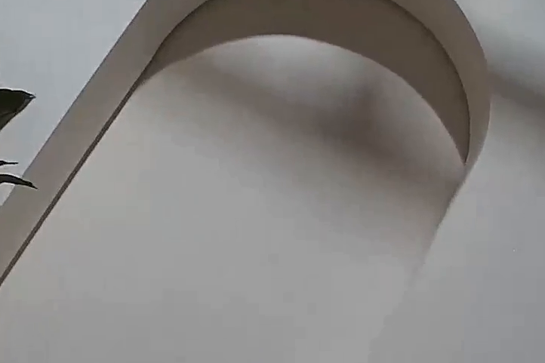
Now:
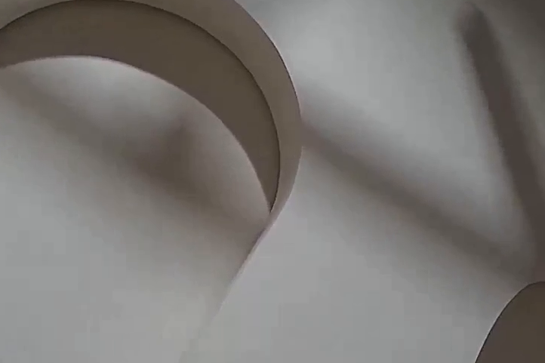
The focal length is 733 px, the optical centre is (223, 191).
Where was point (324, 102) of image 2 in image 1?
[510, 49]
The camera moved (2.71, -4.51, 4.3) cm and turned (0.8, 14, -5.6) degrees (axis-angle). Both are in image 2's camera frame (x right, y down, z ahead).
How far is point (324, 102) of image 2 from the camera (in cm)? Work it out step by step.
In image 1: (510, 49)
Lens distortion: too large to triangulate
Depth ≈ 158.3 cm
